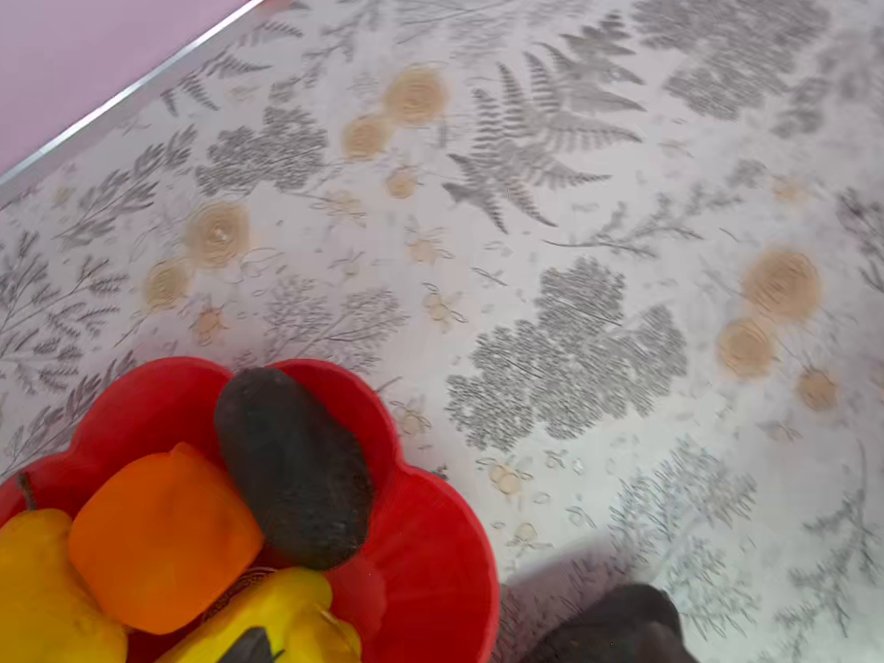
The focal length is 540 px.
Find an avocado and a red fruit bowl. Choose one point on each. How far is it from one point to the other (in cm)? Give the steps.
Avocado: pixel (296, 465), depth ≈ 23.1 cm
Red fruit bowl: pixel (414, 592), depth ≈ 24.5 cm
Offset across the image ≈ 7.5 cm
Depth offset = 24.5 − 23.1 = 1.4 cm
Distance = √(offset across the image² + depth offset²) = √(7.5² + 1.4²) = 7.6 cm
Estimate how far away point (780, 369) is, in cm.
28.0
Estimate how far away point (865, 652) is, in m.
0.247
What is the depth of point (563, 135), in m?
0.325
